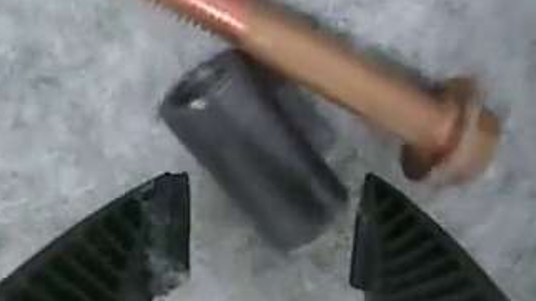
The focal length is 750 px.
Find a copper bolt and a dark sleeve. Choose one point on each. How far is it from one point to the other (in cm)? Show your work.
Copper bolt: at (298, 50), depth ≈ 13.2 cm
Dark sleeve: at (255, 150), depth ≈ 12.9 cm
Offset across the image ≈ 1.9 cm
Depth offset = 13.2 − 12.9 = 0.3 cm
Total distance = √(offset across the image² + depth offset²) = √(1.9² + 0.3²) = 1.9 cm
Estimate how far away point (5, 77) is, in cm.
13.3
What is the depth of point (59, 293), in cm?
9.9
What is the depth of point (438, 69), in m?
0.144
